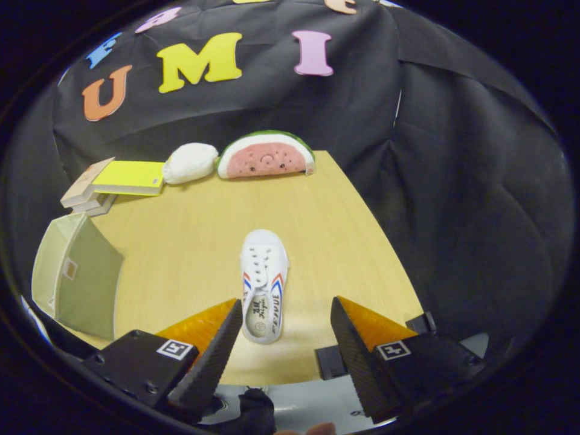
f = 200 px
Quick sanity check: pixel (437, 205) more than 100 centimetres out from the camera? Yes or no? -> no
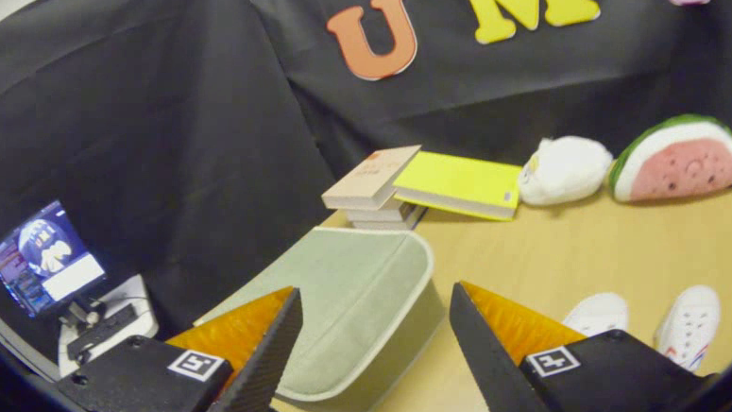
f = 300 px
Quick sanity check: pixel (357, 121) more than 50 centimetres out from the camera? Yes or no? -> yes
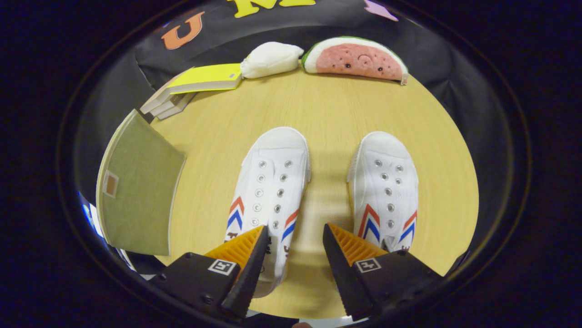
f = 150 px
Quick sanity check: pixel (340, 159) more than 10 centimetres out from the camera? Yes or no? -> yes
